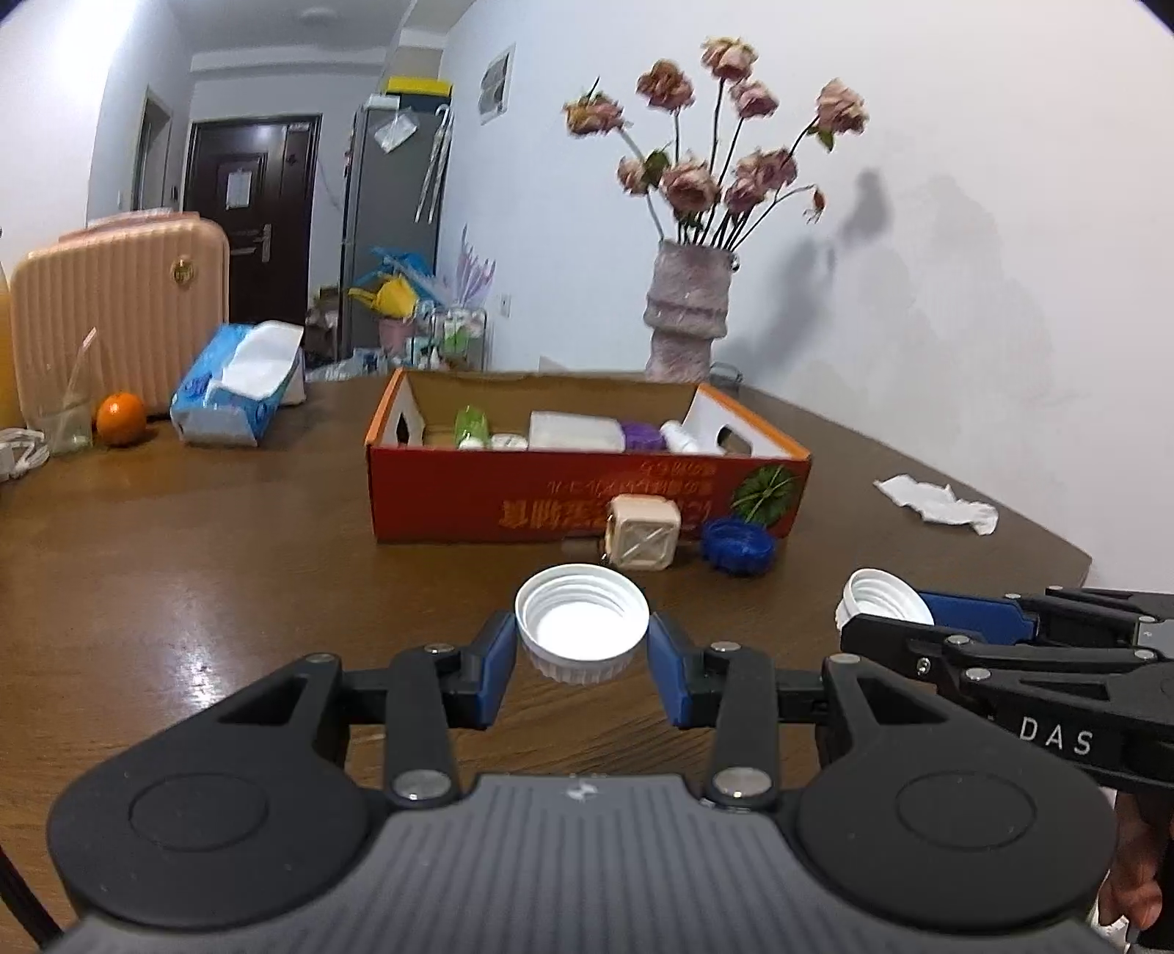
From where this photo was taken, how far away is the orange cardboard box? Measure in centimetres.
34.2

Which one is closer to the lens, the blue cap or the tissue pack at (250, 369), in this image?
blue cap

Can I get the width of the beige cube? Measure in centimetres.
4.7

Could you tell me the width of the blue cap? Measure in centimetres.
5.2

